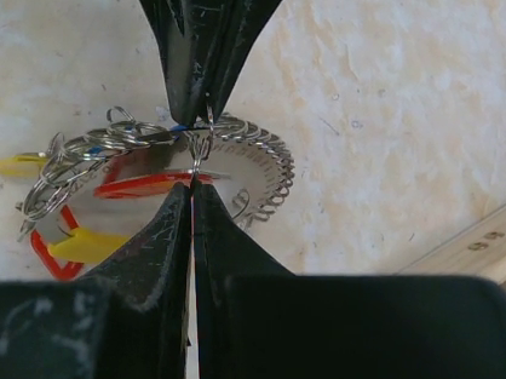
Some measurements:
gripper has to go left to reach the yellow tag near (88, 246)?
Yep
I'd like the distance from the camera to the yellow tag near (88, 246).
Maybe 19 cm.
